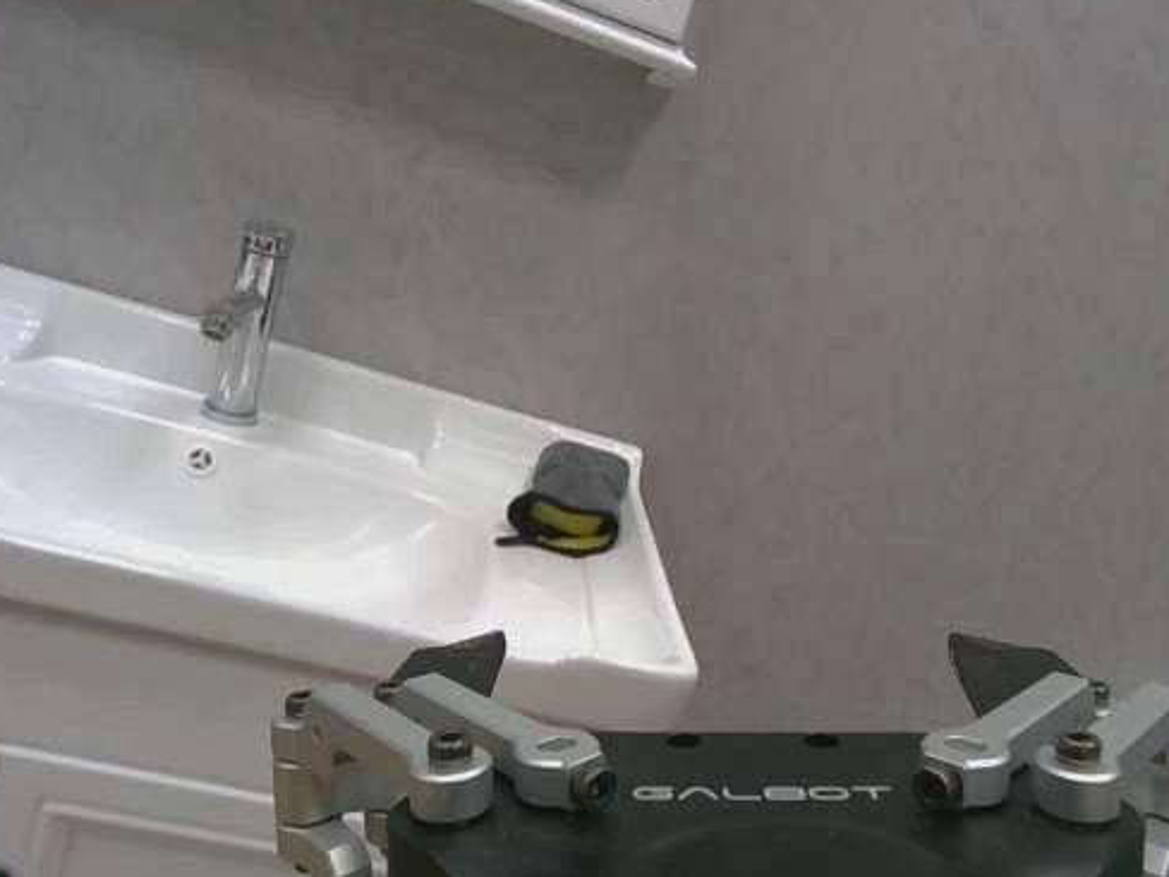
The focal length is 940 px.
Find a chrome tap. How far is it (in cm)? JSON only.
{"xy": [240, 319], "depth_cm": 82.2}
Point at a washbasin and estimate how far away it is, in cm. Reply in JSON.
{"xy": [324, 535], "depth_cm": 83.0}
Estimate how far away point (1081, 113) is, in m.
0.970
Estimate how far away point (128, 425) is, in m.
0.815
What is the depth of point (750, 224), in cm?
96.8
